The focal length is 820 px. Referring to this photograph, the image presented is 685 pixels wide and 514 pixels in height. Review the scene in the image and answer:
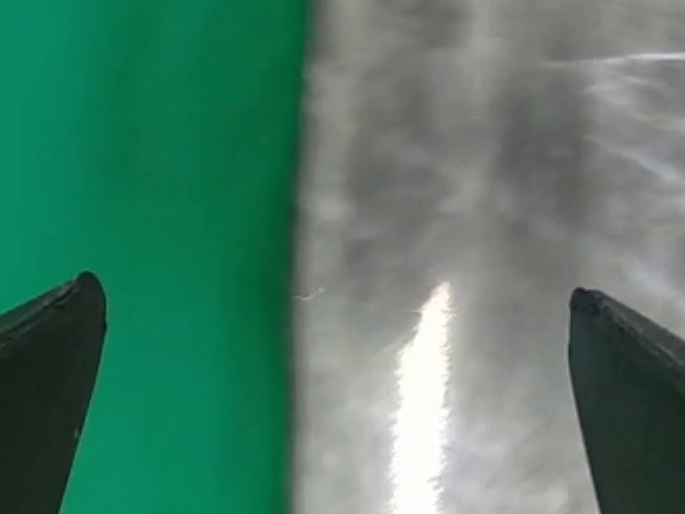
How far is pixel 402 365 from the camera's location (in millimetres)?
258

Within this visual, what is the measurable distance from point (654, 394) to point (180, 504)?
191mm

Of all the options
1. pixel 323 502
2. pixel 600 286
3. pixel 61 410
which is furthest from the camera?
pixel 323 502

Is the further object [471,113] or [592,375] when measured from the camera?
[471,113]

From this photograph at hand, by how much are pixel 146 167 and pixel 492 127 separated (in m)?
0.107

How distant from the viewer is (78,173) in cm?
25.7

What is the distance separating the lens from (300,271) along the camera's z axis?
26.4cm

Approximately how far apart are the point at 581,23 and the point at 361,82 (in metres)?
0.069

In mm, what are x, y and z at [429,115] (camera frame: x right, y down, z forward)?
(27, -44, 249)

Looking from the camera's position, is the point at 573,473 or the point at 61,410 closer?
the point at 61,410

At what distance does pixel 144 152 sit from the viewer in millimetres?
252

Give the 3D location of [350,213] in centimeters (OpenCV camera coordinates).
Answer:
(0.3, -1.4, 25.8)

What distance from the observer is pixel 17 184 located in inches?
10.31

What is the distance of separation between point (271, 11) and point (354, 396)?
0.123 metres

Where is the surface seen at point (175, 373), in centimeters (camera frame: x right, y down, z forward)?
(-5.1, 3.6, 25.6)

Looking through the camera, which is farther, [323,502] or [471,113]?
[323,502]

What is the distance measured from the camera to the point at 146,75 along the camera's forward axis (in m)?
0.252

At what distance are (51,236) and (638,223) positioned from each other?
180mm

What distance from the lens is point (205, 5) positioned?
247 mm

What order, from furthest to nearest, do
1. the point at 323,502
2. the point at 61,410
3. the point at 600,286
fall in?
1. the point at 323,502
2. the point at 600,286
3. the point at 61,410

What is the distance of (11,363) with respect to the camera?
0.371ft

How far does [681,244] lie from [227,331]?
0.138 m

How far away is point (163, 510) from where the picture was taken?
26.2 cm
